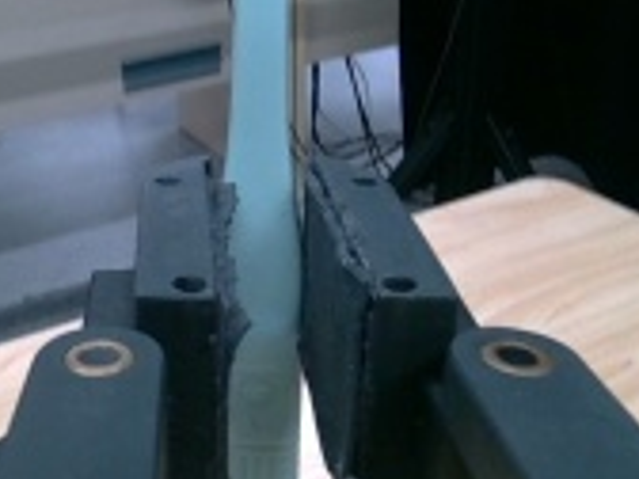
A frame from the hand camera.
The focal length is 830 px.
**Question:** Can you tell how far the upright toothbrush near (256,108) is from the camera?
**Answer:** approximately 4.0 inches

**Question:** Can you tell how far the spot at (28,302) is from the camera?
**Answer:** approximately 60.5 inches

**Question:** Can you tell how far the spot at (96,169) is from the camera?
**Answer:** approximately 81.0 inches

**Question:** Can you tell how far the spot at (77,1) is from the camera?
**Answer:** approximately 55.9 inches

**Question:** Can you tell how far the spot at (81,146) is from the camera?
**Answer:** approximately 85.7 inches

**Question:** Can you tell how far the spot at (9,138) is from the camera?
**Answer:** approximately 87.7 inches

